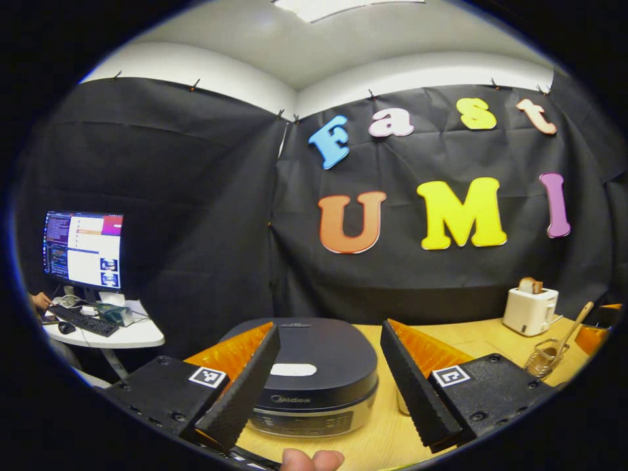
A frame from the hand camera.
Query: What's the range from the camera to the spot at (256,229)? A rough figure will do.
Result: about 104 cm
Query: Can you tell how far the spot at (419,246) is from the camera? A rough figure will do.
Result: about 69 cm
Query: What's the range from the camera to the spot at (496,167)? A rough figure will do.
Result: about 52 cm
